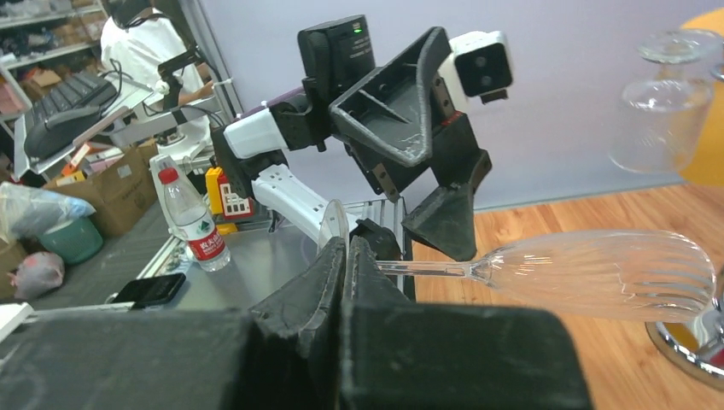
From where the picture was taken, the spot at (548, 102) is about 68.6 cm away.
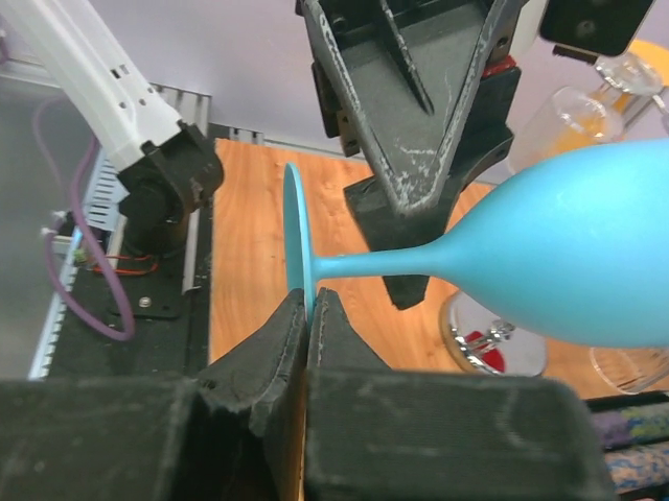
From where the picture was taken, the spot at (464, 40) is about 15.1 cm away.
